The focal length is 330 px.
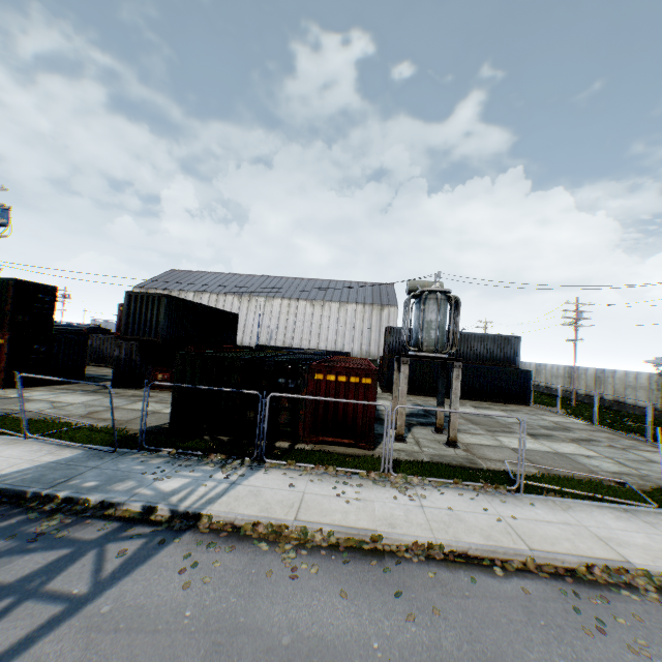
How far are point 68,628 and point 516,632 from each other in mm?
6187

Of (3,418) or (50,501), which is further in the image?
(3,418)

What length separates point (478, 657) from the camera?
4391mm

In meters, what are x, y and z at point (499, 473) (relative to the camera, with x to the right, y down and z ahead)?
(5.66, 4.79, 11.14)

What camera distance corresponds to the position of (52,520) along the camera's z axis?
6.65 metres

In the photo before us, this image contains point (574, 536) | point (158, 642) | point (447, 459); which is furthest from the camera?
point (447, 459)

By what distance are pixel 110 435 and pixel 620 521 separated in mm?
15285

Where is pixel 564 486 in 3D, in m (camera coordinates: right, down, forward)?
(7.07, 4.72, 10.03)

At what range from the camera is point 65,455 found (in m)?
9.48

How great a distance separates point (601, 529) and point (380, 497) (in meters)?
5.12

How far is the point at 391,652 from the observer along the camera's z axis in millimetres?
4363

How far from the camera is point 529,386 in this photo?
27.7 m

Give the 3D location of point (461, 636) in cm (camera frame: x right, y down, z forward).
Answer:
(185, 433, 469)

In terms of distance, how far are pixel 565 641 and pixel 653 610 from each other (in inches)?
84.3

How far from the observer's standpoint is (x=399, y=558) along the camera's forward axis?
6.36 metres

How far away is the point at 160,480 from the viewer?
324 inches

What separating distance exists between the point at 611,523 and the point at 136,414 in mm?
16889

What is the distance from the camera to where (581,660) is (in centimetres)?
447

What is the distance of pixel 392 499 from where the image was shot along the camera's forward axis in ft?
27.6

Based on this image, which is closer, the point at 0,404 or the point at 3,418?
the point at 3,418

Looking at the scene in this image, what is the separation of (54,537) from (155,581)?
2.52 metres

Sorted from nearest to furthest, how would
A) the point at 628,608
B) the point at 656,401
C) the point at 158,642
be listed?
1. the point at 158,642
2. the point at 628,608
3. the point at 656,401

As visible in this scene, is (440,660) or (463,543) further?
(463,543)
